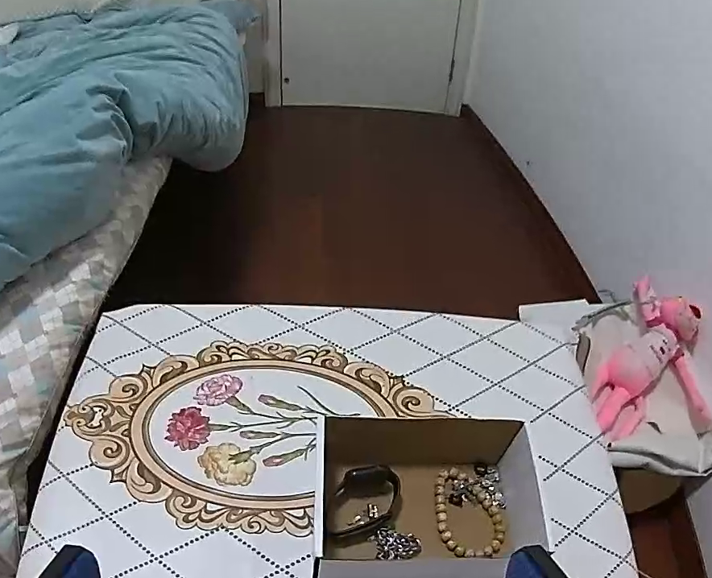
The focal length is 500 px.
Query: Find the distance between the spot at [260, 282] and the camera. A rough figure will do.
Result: 49 inches
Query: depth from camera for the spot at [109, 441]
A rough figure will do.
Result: 16 inches
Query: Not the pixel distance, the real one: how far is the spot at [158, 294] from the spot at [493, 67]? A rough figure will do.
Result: 63 inches
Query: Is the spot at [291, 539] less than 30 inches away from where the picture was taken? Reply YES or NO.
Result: YES
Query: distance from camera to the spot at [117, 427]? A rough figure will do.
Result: 16 inches
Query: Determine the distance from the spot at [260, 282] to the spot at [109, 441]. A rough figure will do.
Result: 34 inches
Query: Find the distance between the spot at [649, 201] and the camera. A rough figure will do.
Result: 39 inches
